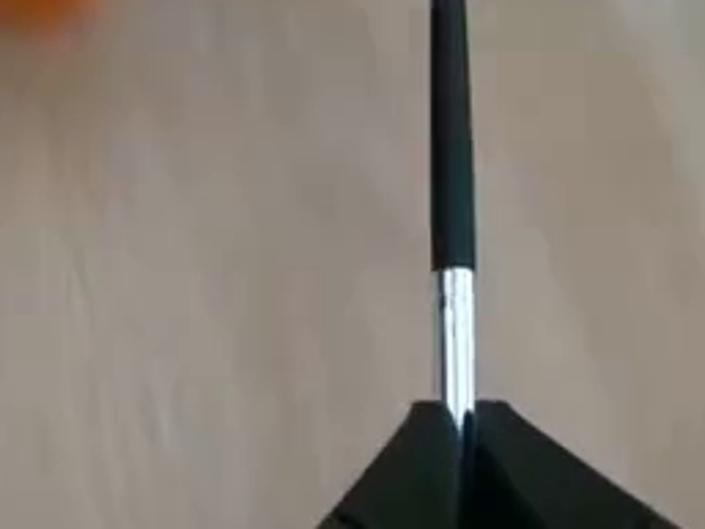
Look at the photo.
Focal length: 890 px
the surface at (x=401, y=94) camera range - 189 mm
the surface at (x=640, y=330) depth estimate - 182 mm
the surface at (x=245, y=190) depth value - 166 mm
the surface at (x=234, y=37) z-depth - 181 mm
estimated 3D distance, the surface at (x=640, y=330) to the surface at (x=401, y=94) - 70 mm
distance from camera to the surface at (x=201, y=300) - 154 mm
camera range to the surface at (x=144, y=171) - 161 mm
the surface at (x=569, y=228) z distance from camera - 188 mm
